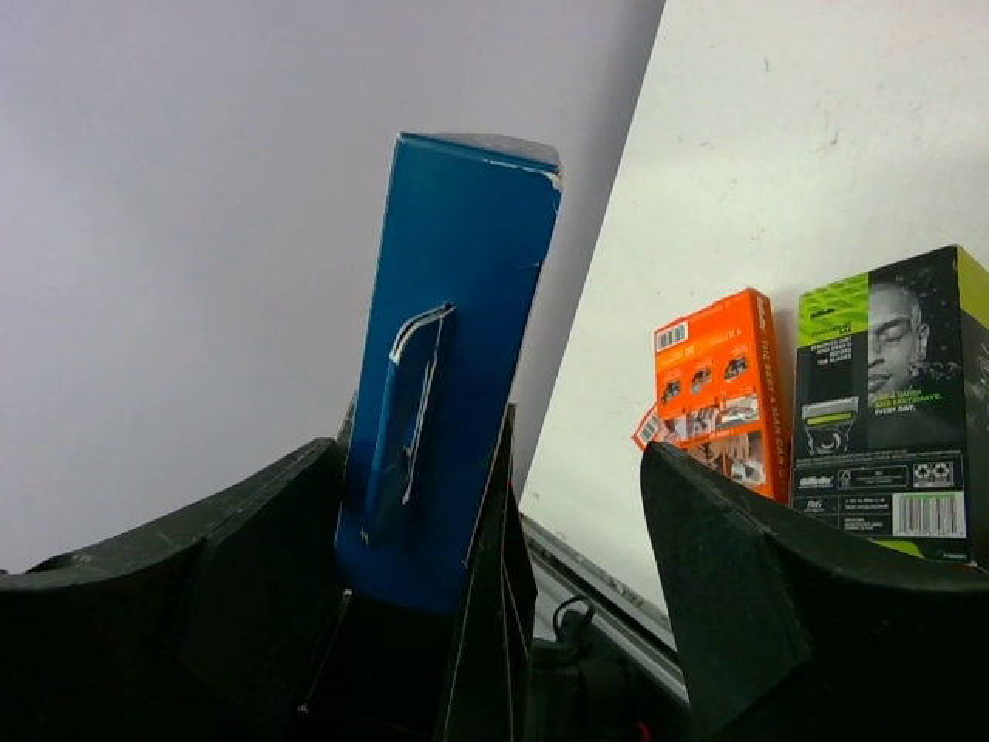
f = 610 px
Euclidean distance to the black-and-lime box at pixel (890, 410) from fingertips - 29.2 cm
